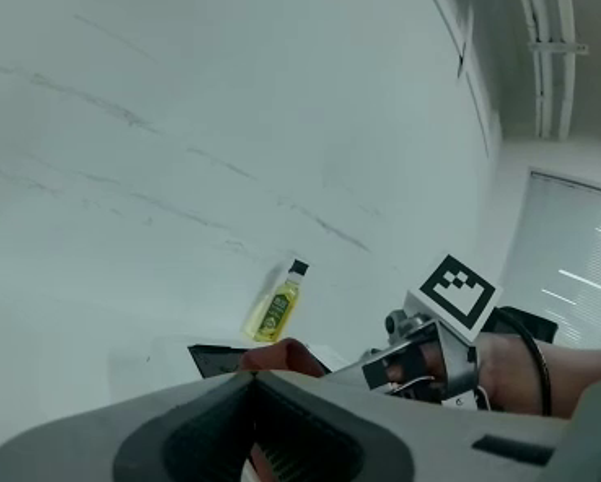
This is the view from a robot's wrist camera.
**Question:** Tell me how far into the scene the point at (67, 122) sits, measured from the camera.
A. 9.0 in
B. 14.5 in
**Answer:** A.

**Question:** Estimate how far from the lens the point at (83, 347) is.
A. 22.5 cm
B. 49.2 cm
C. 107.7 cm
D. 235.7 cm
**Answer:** A.

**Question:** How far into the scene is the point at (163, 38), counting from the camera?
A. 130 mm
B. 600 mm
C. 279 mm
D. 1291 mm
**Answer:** C.

